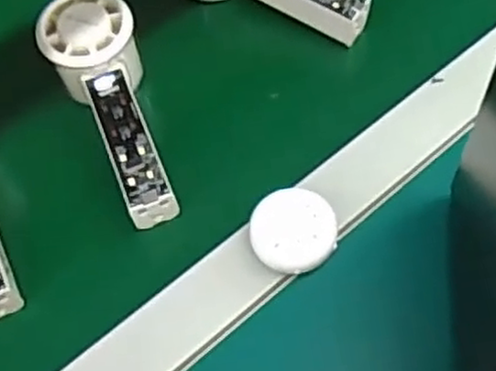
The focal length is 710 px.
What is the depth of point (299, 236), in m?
0.39
